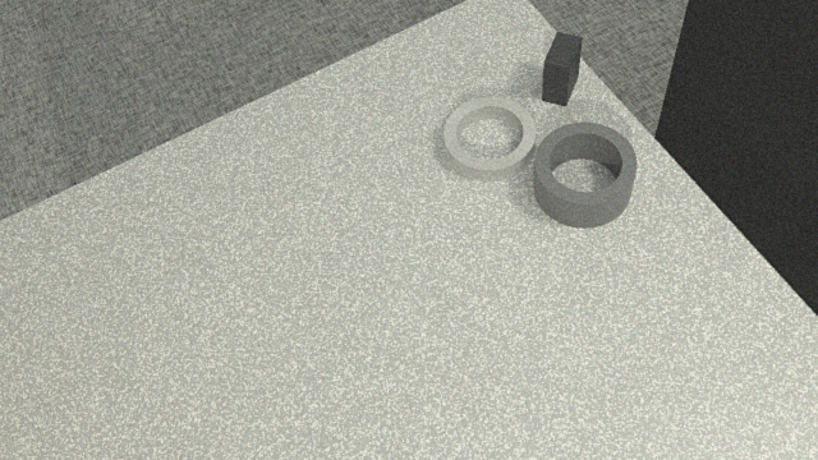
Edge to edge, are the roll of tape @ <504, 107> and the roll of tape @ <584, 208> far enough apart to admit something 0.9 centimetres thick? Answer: Yes.
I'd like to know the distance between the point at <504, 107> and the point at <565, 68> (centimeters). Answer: 8.2
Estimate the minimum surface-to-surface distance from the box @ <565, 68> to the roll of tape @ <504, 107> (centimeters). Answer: 3.6
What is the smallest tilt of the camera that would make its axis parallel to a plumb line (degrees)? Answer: 31
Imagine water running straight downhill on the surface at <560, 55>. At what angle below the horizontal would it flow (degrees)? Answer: 0
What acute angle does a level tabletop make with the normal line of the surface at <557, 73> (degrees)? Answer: 0
